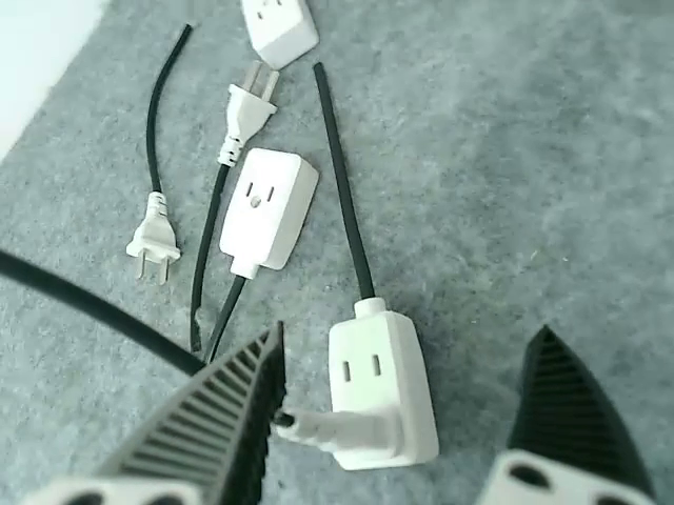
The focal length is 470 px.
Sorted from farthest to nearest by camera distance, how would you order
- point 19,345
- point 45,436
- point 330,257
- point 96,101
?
point 96,101 → point 19,345 → point 45,436 → point 330,257

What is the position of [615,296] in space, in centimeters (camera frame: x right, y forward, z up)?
(8.8, 15.0, -1.3)

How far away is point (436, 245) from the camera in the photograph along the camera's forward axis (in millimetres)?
183

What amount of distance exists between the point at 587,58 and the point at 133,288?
238mm

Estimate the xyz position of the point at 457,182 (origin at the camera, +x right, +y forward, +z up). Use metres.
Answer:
(0.048, 0.187, 0.028)

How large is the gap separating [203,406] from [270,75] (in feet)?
0.64

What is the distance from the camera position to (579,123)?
17.1cm

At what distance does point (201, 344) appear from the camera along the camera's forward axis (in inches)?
8.84

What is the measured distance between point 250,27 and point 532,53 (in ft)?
0.46

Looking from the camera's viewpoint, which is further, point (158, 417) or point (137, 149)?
point (137, 149)

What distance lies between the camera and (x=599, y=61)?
0.17 metres

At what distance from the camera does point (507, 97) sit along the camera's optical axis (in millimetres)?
187

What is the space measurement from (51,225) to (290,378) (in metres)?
0.22

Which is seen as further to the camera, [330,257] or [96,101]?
[96,101]

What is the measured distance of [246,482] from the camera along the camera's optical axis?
0.277ft

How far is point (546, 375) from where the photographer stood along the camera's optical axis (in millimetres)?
98

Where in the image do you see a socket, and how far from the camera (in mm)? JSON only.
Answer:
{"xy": [380, 381], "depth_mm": 156}

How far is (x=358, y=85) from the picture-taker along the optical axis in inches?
8.89
